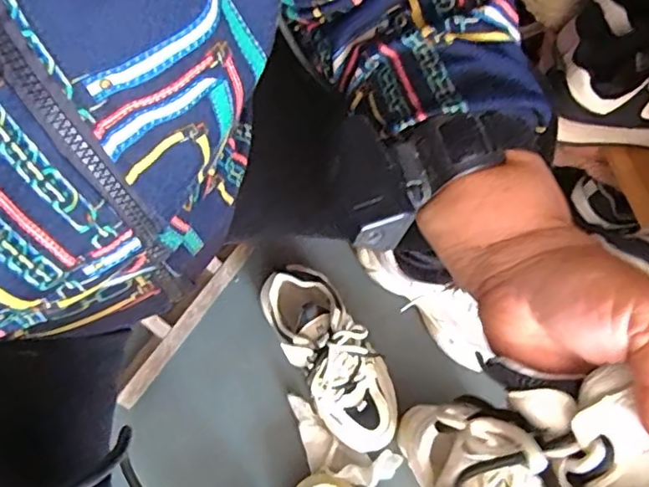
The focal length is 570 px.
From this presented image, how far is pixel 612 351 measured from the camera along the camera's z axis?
0.805 feet

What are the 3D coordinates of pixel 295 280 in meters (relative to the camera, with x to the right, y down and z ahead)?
(-0.037, 0.047, 0.730)

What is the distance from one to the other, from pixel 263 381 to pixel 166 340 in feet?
0.457

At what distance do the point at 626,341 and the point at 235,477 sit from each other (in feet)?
1.848

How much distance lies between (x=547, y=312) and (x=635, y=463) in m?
0.074

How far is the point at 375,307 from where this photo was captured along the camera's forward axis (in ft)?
2.709

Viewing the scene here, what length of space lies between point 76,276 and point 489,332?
192 millimetres

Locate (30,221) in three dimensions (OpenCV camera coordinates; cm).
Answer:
(-10.8, -0.8, 21.2)

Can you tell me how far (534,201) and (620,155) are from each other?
43.5cm

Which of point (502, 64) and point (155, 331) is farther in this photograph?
point (155, 331)

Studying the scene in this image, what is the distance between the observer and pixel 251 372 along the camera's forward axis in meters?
0.764

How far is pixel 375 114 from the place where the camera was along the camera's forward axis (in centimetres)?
31.9

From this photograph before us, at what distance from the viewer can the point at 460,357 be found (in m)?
0.764

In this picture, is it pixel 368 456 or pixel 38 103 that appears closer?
pixel 38 103

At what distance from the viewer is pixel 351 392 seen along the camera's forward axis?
710 millimetres

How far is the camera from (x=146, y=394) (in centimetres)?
71.5

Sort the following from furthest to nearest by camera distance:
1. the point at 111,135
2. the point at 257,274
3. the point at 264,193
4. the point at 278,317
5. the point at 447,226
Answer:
the point at 257,274 > the point at 278,317 > the point at 264,193 > the point at 447,226 > the point at 111,135

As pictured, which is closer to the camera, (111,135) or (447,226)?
(111,135)

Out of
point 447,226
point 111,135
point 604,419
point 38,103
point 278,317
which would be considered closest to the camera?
point 38,103

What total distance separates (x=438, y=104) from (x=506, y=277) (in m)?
0.092

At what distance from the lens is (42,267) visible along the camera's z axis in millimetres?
222

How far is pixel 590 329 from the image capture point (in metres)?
0.246

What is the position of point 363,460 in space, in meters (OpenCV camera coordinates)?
(0.049, 0.273, 0.722)
